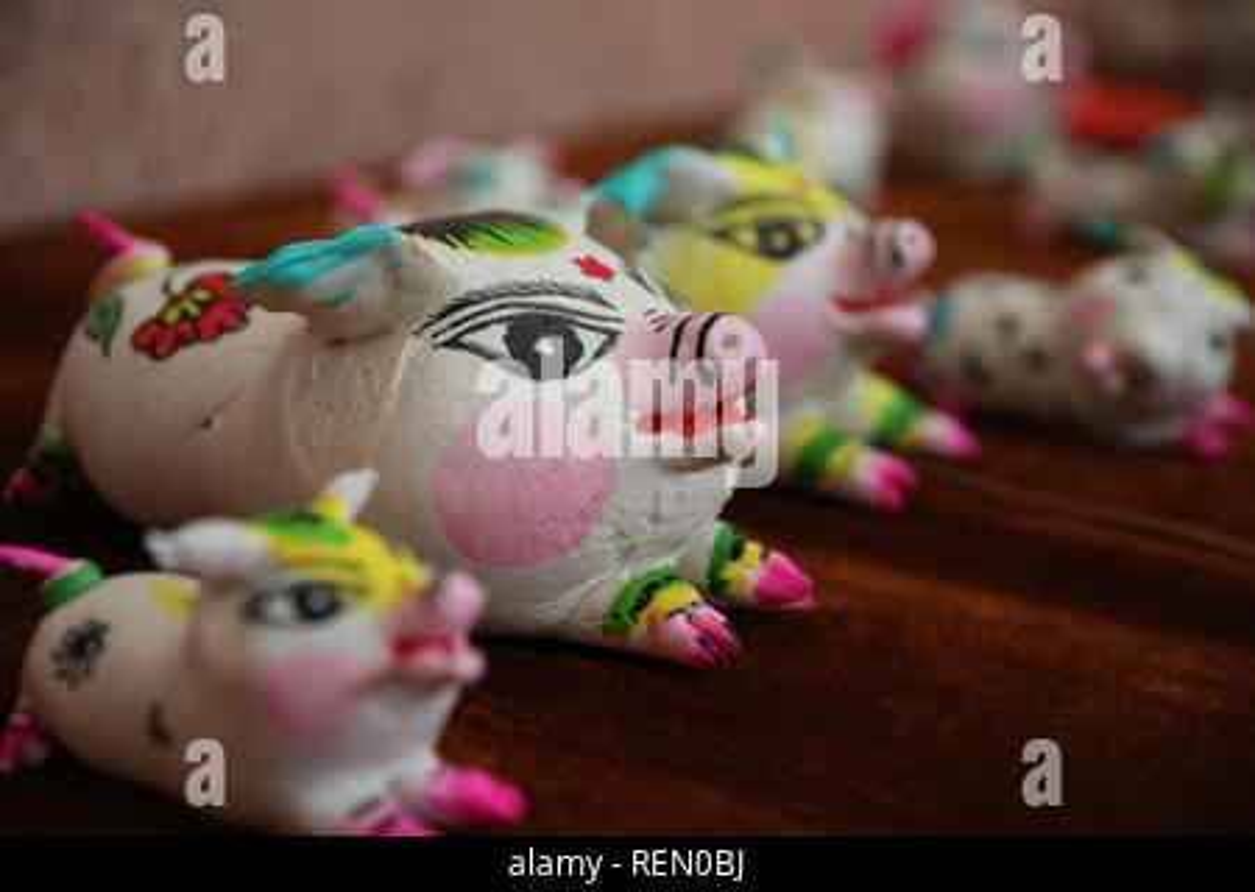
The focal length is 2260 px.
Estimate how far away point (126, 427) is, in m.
0.41
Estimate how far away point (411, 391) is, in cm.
37.4
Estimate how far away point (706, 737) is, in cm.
37.8
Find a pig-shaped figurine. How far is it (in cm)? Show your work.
Pixel: (799, 305)
Edges: (673, 146), (913, 483)
Span in the image = √((913 − 673)² + (483 − 146)²) = 414 px
Real span ≈ 8.5 cm
Distance = focal length × real span / span in the image = 2260 × 8.5 / 414 = 46.4 cm
